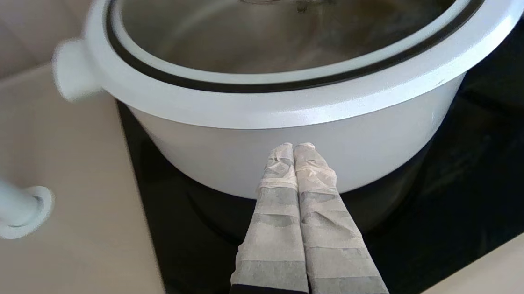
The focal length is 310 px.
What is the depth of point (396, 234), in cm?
23.7
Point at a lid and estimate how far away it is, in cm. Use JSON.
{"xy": [185, 49], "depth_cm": 36.1}
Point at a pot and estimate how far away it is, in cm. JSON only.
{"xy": [231, 82], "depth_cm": 17.3}
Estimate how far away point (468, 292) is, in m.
0.213
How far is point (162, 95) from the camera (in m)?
0.179
